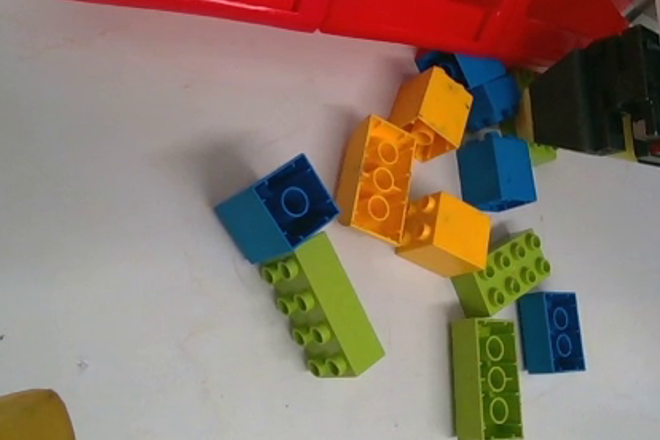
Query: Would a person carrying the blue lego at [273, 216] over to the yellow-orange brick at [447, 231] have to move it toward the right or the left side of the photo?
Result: right
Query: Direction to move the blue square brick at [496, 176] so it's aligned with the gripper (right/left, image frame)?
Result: left
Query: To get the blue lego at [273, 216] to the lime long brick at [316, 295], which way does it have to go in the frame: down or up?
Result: down
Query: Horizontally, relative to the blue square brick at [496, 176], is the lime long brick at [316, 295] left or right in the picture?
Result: left
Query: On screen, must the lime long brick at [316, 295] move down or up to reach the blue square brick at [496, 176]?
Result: up
